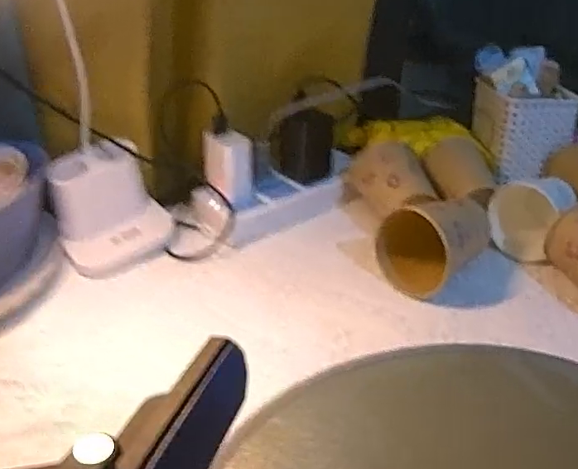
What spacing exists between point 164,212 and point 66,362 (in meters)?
0.188

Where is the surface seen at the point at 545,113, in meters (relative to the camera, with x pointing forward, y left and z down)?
(0.484, -0.271, -0.132)

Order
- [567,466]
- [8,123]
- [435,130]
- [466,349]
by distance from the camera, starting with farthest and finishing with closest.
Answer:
[435,130] > [8,123] > [466,349] > [567,466]

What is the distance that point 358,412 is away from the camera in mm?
298

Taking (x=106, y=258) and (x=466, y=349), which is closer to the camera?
(x=466, y=349)

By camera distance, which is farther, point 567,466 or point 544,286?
point 544,286

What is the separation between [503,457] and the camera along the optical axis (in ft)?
0.842

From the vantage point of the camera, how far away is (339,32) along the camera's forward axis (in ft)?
1.551

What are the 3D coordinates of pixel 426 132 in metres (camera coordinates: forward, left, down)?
(0.519, -0.144, -0.109)

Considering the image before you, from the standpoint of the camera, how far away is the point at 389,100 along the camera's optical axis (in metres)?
0.541

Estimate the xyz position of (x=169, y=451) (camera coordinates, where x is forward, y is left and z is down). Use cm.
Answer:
(8.5, 2.4, 3.9)

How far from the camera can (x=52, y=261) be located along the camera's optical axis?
0.401 meters

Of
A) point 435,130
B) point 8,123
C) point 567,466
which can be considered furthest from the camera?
point 435,130

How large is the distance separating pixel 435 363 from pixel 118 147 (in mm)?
332

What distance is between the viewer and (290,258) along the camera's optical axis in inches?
17.63

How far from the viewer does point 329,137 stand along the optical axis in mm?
494

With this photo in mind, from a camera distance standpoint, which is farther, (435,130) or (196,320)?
(435,130)

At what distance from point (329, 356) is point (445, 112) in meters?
0.369

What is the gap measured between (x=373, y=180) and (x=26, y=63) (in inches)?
13.62

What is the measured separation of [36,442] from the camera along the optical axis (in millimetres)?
273

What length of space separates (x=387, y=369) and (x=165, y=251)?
0.761 ft

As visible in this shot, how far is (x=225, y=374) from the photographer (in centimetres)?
10.9

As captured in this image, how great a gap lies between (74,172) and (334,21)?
283mm
